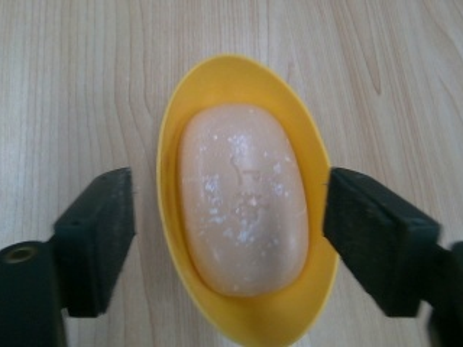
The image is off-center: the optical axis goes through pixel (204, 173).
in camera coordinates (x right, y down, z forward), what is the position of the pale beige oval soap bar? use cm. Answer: (1.6, 0.6, 13.9)
